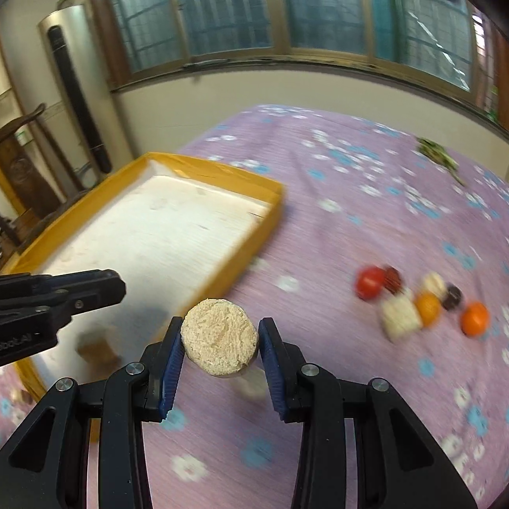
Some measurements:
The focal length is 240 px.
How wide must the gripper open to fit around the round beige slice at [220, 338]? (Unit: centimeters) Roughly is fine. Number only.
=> 3
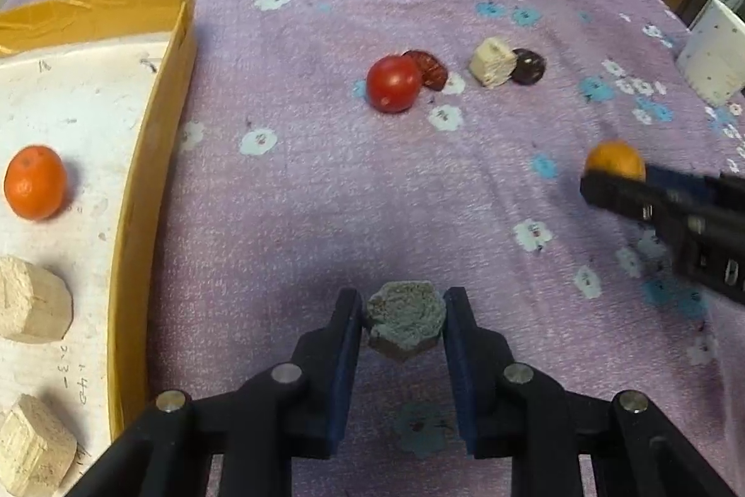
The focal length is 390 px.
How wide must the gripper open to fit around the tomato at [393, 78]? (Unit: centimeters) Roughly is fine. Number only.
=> 3
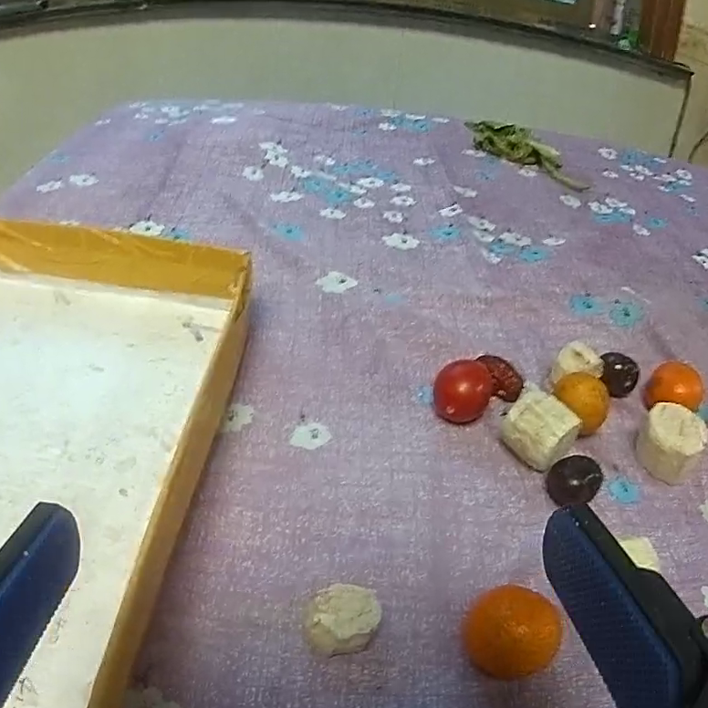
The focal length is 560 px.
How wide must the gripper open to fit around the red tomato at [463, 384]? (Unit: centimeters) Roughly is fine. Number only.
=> 3
